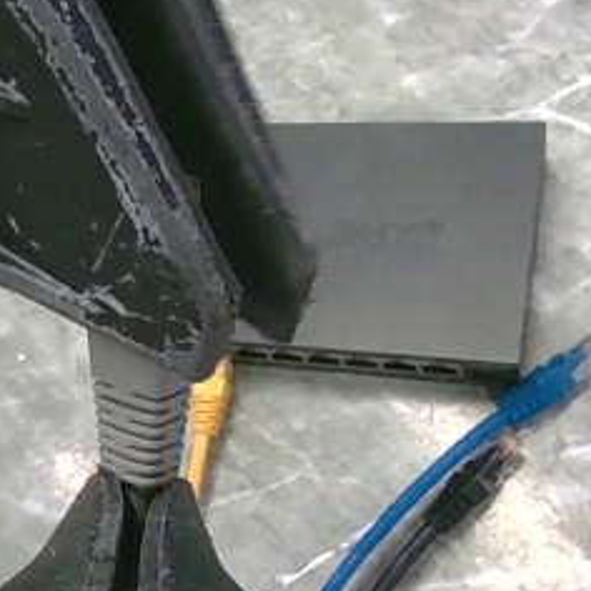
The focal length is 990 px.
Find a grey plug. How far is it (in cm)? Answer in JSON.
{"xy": [141, 419], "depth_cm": 13.3}
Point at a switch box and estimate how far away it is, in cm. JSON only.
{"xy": [404, 244], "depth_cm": 37.0}
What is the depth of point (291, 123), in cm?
40.8
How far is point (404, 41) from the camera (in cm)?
43.4
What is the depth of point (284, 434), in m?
0.386
